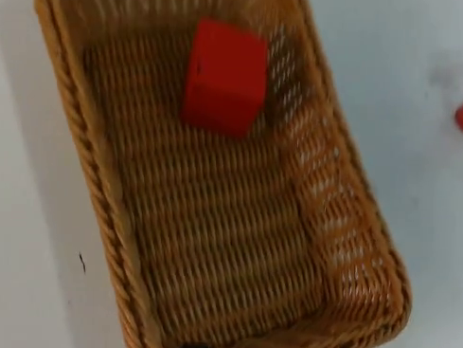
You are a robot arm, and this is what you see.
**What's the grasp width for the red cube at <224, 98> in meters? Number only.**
0.052

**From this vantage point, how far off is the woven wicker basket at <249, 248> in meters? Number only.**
0.414

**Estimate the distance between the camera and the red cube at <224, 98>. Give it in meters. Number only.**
0.387

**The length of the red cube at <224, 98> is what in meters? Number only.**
0.073

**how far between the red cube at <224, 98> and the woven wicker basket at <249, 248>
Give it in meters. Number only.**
0.107

